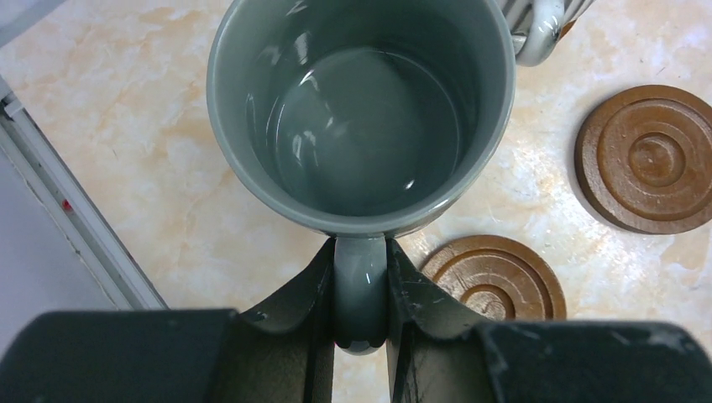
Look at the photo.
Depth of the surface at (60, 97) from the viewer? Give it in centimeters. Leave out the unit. 28.8
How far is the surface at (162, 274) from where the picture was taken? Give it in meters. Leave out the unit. 0.272
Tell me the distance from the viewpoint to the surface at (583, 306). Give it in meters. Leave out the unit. 0.261
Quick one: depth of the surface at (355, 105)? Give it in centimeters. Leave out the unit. 14.7
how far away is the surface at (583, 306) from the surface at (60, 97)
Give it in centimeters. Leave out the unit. 43.4
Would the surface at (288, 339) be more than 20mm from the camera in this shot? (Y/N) Y.
